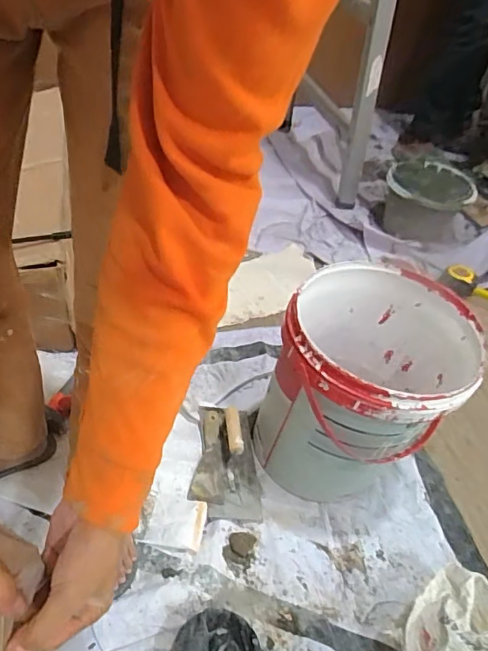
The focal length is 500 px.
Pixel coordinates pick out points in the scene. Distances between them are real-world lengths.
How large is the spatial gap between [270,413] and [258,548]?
25.3 centimetres

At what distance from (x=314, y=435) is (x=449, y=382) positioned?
0.866 ft

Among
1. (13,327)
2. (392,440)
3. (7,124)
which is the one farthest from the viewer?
(392,440)

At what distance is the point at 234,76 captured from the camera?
0.27 m

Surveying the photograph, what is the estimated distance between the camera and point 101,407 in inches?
13.59

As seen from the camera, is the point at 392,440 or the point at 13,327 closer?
the point at 13,327

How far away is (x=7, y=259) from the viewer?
0.62 m

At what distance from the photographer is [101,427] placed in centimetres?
34.2

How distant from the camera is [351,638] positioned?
81.0cm

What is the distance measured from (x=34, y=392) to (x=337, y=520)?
24.76 inches

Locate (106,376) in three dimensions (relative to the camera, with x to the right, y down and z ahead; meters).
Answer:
(-0.100, 0.040, 0.345)

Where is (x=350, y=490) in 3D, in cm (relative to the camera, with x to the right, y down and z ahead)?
(20.8, 35.5, 104.5)

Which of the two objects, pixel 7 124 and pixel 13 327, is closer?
pixel 7 124

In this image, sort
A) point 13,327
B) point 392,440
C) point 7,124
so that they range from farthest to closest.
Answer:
point 392,440
point 13,327
point 7,124

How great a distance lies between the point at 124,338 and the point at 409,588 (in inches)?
32.32

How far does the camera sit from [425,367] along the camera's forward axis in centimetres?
100.7

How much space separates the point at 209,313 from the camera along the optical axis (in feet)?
1.13

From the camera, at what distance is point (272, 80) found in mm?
282

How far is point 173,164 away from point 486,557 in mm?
1043

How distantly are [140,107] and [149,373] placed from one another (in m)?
0.16

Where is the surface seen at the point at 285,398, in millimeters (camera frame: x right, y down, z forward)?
(63, 142, 899)

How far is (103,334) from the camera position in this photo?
348 millimetres
